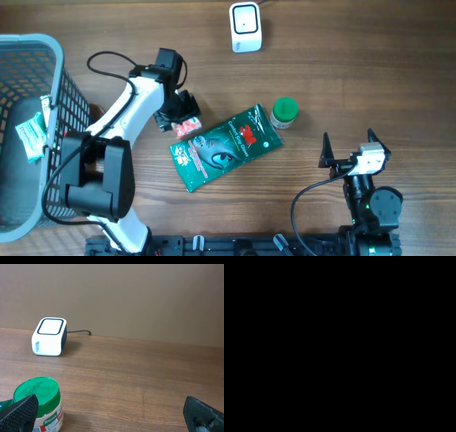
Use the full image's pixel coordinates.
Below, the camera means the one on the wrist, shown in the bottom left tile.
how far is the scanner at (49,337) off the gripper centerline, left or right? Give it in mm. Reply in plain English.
From here, 188 mm to the left.
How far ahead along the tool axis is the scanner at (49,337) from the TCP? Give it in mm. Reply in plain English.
Roughly 354 mm ahead of the tips.
